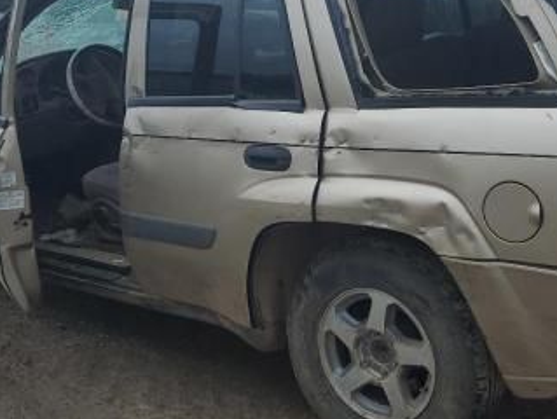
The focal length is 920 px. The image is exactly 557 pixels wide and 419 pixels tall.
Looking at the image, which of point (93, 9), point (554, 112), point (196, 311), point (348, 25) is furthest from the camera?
point (93, 9)

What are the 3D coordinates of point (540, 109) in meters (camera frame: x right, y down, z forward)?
(0.78, -0.30, 2.69)

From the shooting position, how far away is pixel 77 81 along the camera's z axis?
205 inches

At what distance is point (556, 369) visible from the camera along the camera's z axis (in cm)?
277

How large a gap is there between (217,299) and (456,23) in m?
1.43

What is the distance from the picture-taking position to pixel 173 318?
4761mm

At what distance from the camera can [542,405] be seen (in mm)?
3648

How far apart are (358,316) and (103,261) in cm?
145

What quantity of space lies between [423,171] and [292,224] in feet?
2.05

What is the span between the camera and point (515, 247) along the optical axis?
2.71m

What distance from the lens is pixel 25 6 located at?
424 cm

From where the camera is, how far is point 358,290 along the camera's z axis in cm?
316

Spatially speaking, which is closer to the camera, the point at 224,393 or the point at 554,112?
the point at 554,112

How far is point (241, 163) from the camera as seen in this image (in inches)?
134

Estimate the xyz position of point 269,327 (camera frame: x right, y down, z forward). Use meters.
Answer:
(-0.03, 0.45, 3.58)

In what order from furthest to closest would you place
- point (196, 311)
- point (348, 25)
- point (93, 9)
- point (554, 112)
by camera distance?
point (93, 9) > point (196, 311) > point (348, 25) > point (554, 112)

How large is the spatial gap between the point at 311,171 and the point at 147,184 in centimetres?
87

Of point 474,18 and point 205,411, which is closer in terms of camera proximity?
point 474,18

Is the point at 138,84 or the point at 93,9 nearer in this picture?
the point at 138,84

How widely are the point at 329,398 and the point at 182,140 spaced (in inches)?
44.9

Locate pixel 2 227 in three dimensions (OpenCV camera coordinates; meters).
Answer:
(-1.19, 0.08, 4.07)

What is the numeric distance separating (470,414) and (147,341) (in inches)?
76.5

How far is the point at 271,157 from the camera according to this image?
3.29 metres
